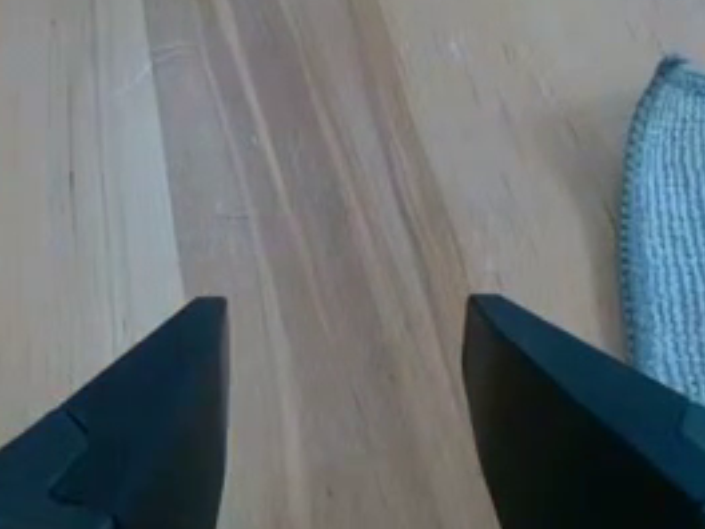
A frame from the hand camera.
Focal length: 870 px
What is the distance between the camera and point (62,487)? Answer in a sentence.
In this image, the depth of point (62,487) is roughly 6.1 cm.
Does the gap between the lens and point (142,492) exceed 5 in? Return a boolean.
False
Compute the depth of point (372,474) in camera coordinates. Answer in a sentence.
The range from the camera to point (372,474) is 14.8 cm.
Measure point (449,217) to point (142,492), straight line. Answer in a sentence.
As the crow flies, point (449,217) to point (142,492) is 11.4 cm.
